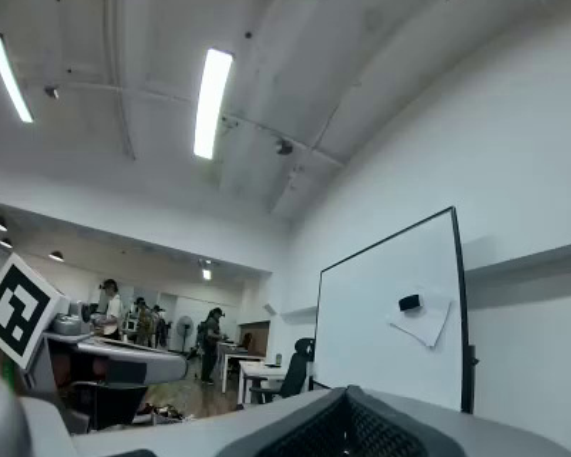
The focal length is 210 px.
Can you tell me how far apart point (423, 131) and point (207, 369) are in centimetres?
513.3

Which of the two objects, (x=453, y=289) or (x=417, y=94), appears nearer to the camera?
(x=453, y=289)

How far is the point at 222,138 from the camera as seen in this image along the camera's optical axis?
267.3 cm

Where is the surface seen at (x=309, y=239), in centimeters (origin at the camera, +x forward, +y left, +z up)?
(272.2, -29.7, -13.8)

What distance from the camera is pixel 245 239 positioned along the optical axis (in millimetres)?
3372

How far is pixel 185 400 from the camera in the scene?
100.25 inches

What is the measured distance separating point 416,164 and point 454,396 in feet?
4.447

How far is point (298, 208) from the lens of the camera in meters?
3.395

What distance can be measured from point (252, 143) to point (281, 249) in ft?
5.282

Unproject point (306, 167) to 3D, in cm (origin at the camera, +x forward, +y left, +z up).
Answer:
(259.2, -23.1, 72.5)

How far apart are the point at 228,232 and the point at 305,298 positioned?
1656mm

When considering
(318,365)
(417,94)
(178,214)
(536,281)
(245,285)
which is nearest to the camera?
(536,281)

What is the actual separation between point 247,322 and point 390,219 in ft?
12.390

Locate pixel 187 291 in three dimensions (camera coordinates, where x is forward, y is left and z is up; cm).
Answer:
(457.4, 216.9, -125.0)

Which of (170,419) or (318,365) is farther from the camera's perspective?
(170,419)

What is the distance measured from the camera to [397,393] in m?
0.625

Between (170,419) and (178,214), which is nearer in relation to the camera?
(170,419)

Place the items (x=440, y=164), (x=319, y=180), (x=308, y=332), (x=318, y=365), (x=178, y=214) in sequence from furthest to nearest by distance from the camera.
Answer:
1. (x=178, y=214)
2. (x=319, y=180)
3. (x=308, y=332)
4. (x=318, y=365)
5. (x=440, y=164)

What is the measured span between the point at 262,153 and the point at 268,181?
0.548 m

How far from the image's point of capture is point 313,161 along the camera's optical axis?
2481mm

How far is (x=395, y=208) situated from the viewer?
1327 mm

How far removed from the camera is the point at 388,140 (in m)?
1.738

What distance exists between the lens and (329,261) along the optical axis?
2001mm
